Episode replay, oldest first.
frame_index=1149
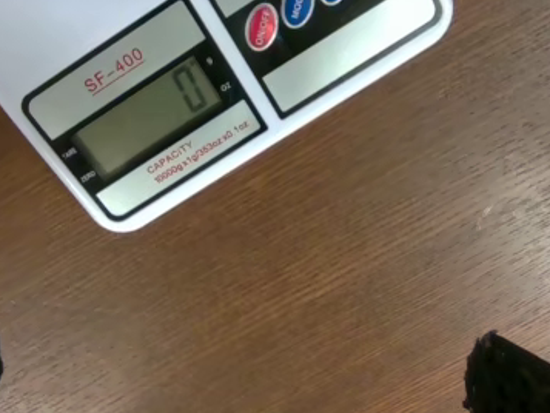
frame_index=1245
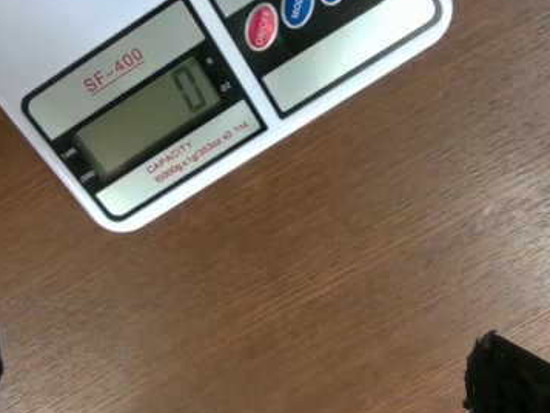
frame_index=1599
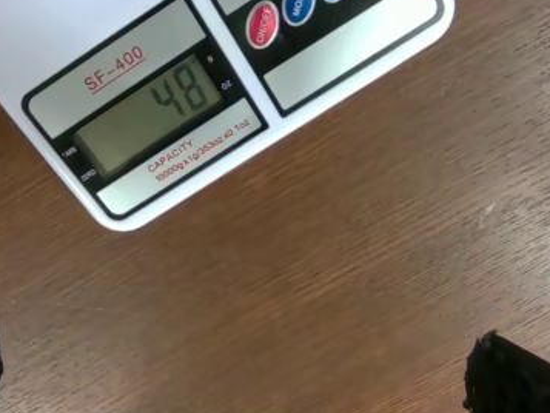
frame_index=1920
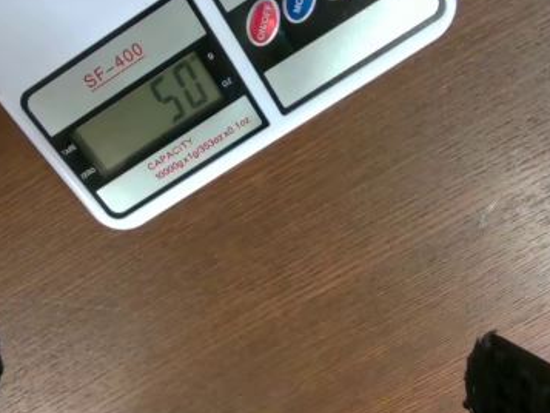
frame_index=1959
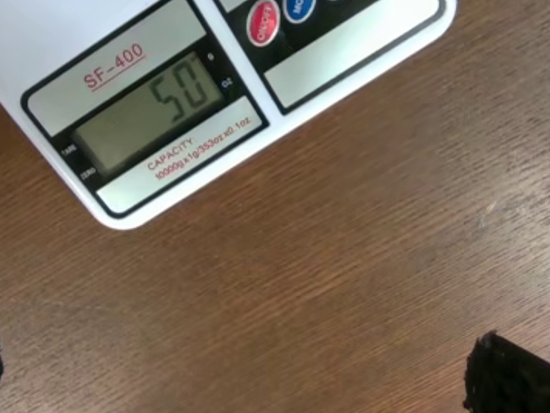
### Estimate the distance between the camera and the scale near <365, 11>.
Roughly 17.1 centimetres.

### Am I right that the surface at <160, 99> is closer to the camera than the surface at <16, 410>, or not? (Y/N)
Y

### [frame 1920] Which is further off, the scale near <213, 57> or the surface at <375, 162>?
The surface at <375, 162>.

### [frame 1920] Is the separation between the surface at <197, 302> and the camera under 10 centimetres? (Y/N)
N

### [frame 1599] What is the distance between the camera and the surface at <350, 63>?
Its depth is about 17.8 centimetres.

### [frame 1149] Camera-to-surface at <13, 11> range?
That's 15.3 centimetres.

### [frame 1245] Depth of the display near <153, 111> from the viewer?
I'd estimate 17.3 centimetres.

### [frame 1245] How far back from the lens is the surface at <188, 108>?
Around 17.5 centimetres.

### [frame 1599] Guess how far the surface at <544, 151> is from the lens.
It's 21.4 centimetres away.

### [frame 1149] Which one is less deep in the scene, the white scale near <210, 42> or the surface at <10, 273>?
That would be the white scale near <210, 42>.

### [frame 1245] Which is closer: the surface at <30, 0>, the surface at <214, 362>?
The surface at <30, 0> sits closer.

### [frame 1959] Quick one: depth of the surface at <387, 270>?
22.1 centimetres.

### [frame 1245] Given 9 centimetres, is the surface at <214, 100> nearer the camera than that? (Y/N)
N

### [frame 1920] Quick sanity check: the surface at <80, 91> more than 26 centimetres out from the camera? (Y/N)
N

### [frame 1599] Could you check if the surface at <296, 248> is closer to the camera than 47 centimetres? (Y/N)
Y

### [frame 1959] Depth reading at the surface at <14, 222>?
19.7 centimetres or so.

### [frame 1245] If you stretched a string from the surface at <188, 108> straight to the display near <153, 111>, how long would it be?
1.3 centimetres

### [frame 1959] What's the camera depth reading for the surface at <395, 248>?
Somewhere near 21.8 centimetres.

